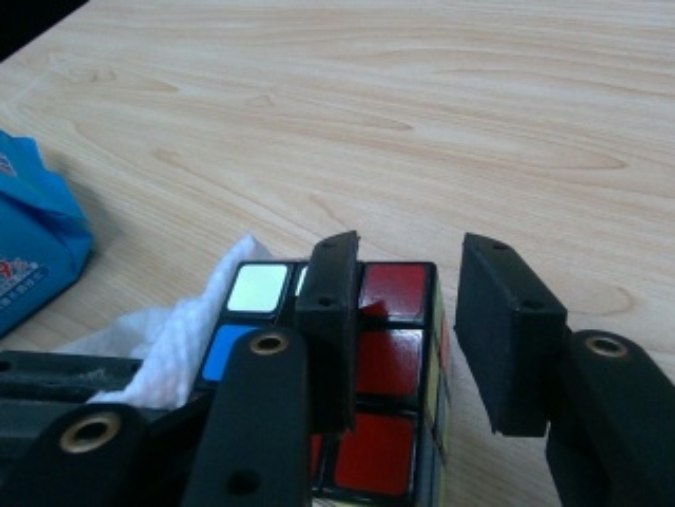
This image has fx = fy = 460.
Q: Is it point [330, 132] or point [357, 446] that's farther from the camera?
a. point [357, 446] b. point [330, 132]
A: b.
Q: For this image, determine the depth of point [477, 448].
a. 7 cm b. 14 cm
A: b.
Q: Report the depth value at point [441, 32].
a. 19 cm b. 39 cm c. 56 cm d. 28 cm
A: d.
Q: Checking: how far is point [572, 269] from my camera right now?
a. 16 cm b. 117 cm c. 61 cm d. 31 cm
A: a.
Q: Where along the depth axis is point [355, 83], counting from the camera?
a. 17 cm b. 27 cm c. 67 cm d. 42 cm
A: b.
